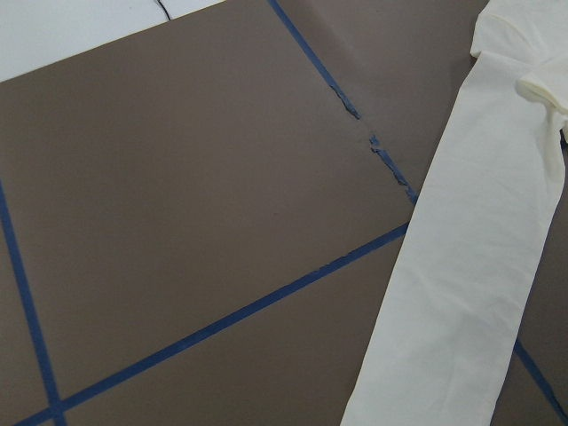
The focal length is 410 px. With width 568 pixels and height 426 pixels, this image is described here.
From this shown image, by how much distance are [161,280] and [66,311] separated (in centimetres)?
9.5

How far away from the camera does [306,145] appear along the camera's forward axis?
1.582ft

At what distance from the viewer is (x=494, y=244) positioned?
43.6 cm

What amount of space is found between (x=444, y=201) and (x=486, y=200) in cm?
4.8

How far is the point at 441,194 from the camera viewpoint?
0.458m

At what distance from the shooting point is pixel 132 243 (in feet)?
1.421

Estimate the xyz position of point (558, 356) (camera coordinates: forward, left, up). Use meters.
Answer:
(0.392, -0.262, -0.135)

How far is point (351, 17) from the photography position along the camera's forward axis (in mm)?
562

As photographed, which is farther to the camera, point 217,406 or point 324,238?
point 324,238

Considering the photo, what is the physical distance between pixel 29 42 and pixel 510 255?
0.659 metres

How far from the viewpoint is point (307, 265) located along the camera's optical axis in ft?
1.398

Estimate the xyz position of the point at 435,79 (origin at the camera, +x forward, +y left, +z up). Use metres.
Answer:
(0.521, -0.191, 0.172)

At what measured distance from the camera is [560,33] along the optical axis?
1.817 feet

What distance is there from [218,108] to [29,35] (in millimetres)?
301

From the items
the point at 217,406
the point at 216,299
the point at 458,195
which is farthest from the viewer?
the point at 458,195

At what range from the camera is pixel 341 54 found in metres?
0.536

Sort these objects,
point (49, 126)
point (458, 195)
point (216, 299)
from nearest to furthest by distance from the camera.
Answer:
point (216, 299)
point (458, 195)
point (49, 126)

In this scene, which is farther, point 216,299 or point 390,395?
point 216,299

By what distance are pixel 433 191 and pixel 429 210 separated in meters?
0.025

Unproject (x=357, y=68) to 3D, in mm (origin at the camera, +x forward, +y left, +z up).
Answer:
(527, -93, 187)

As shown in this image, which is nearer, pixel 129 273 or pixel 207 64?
pixel 129 273

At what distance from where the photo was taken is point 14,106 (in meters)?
0.500

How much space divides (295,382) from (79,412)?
0.643 feet
